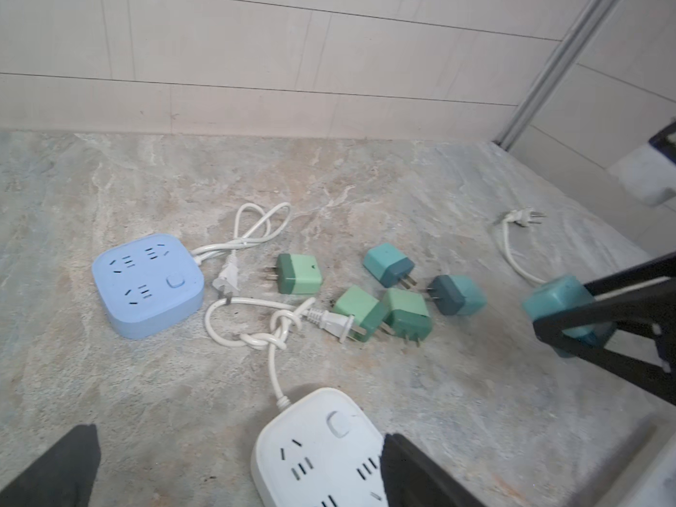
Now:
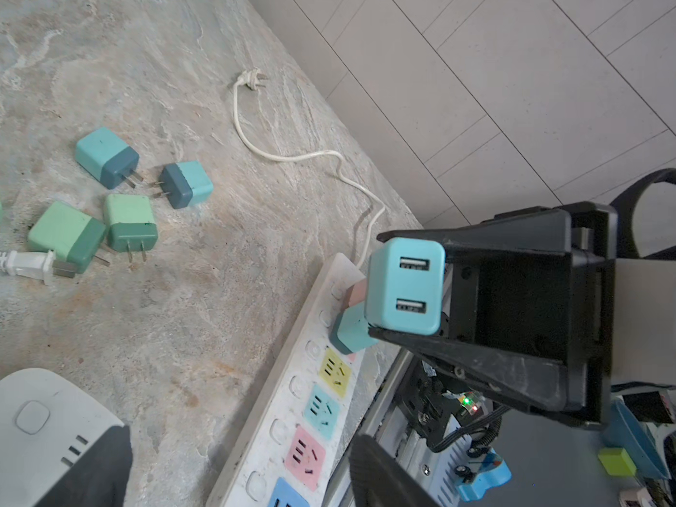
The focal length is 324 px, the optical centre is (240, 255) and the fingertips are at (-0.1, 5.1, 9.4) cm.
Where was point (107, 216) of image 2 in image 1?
[388, 304]
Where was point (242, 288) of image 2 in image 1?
[525, 411]
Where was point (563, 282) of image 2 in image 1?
out of view
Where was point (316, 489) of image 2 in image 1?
out of view
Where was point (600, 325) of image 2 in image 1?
out of view
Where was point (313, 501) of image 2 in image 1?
out of view
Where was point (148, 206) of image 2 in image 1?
[423, 303]
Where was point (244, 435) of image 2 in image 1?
out of view
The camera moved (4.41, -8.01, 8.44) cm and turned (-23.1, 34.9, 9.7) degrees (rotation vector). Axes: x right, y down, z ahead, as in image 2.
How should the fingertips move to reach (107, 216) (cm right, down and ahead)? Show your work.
Same point in image 1: (388, 304)
Lens distortion: small
Corrected for the turn = (388, 304) rotated by (23.1, -34.9, -9.7) degrees = (175, 161)
Parallax in x = 175 - 107 = 68 px
Pixels from centre = 175 - 240 = -65 px
Depth = (focal length * move right - pixels from centre * move ahead) / parallax = (324 * 4.41 - (-65) * 8.44) / 68 = (1428.84 - (-548.6)) / 68 = 1977.44 / 68 = 29.1 cm
Right of the camera ≈ -11.9 cm
Down from the camera ≈ -3.3 cm
From the fingertips = (right, down, depth) - fingertips = (-11.9, -3.3, 29.1) - (-0.1, 5.1, 9.4) = (-11.8, -8.4, 19.7) cm
Between the fingers? no
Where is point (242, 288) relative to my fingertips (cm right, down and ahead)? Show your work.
Same point in image 1: (525, 411)
Lens distortion: small, but non-square pixels can throw off triangulation
Depth by eye ≈ 35.4 cm
Right of the camera ≈ 0.3 cm
Down from the camera ≈ 3.4 cm
From the fingertips = (right, down, depth) - fingertips = (0.3, 3.4, 35.4) - (-0.1, 5.1, 9.4) = (0.4, -1.7, 26.0) cm
Between the fingers? no
